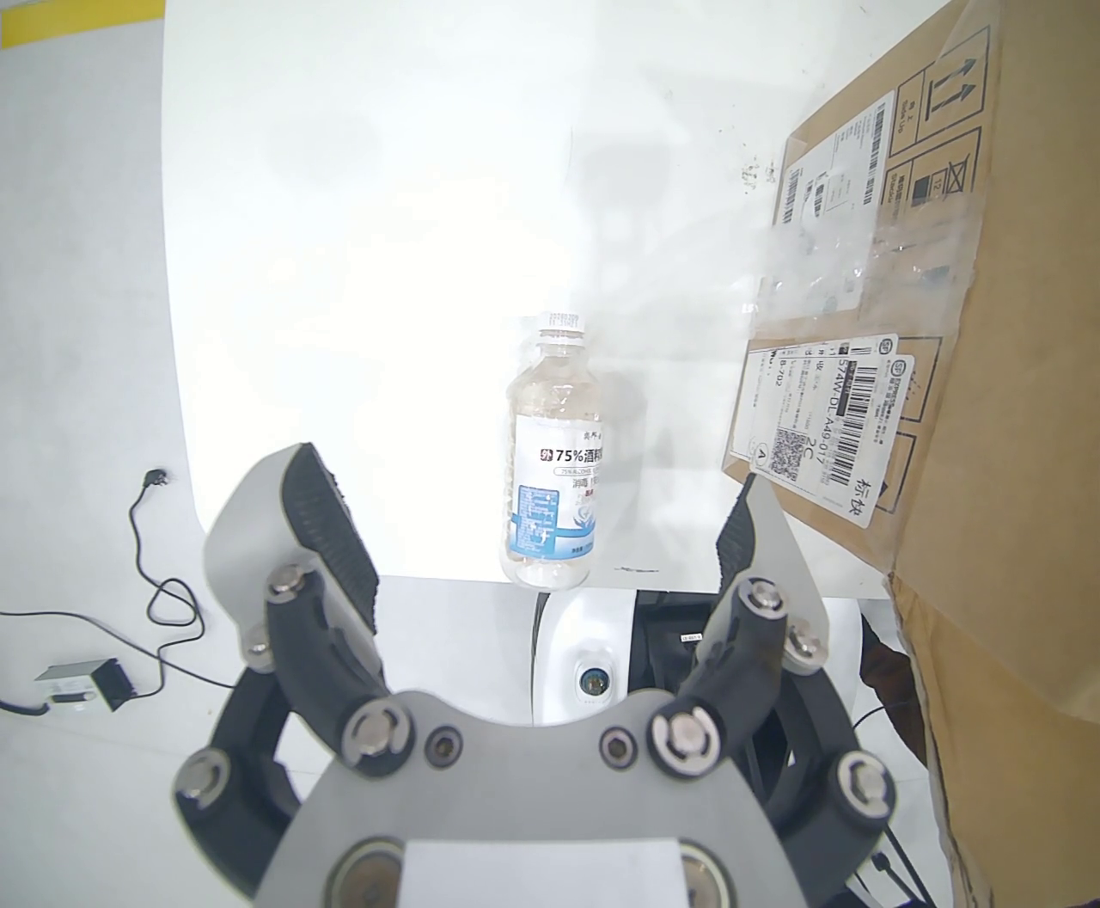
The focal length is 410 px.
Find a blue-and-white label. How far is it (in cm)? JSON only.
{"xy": [559, 455], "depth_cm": 24.6}
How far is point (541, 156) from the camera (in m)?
0.265
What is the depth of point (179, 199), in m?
0.266
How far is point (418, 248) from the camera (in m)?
0.279
